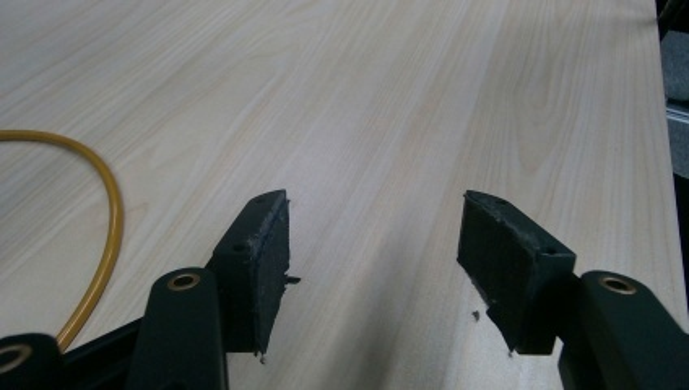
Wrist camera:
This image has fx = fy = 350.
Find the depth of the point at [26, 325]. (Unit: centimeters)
About 14.1 cm from the camera.
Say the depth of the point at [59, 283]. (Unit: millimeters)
Estimated at 150 mm.
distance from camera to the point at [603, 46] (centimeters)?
It's roughly 24.6 cm from the lens.
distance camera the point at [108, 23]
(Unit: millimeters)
I'd estimate 260 mm.
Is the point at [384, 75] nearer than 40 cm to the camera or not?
Yes
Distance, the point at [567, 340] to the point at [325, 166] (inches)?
It comes to 5.4 in.
